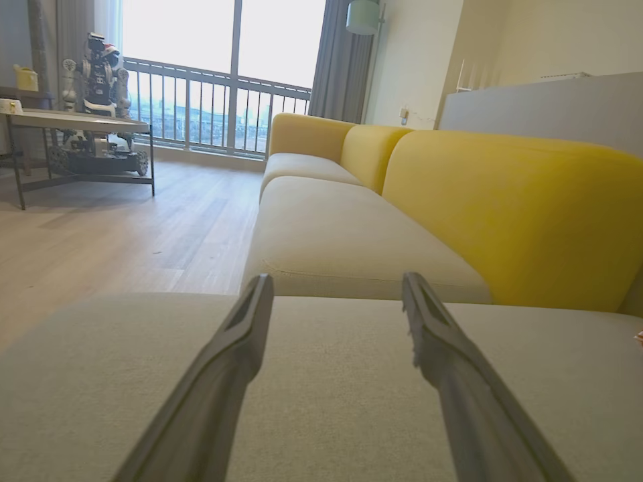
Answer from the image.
Camera distance of pixel (255, 321)?
A: 41 mm
B: 19 mm
C: 9 mm
D: 88 mm
Answer: D
quick q: the yellow sofa at (496, 201) farther from cam than pixel (607, 324)?
A: Yes
B: No
Answer: A
Calculate the distance from the yellow sofa at (496, 201) to the low table at (67, 124).
A: 12266 mm
B: 3652 mm
C: 1992 mm
D: 6693 mm
Answer: C
So how far away from us is the low table at (67, 124) in this picture?
A: 1684 mm
B: 474 mm
C: 894 mm
D: 3173 mm
Answer: A
How far is pixel (548, 359) located from pixel (114, 321)?
A: 1510 mm
B: 1071 mm
C: 539 mm
D: 760 mm
Answer: C
If I'm looking through this camera, how far away is pixel (9, 193)?
A: 1862 mm
B: 707 mm
C: 1147 mm
D: 435 mm
Answer: A
How far is pixel (9, 193) from pixel (219, 136)?
A: 1560 mm
B: 1061 mm
C: 2294 mm
Answer: C
closest to cam between pixel (114, 321) and pixel (623, 17)?
A: pixel (623, 17)
B: pixel (114, 321)
Answer: B
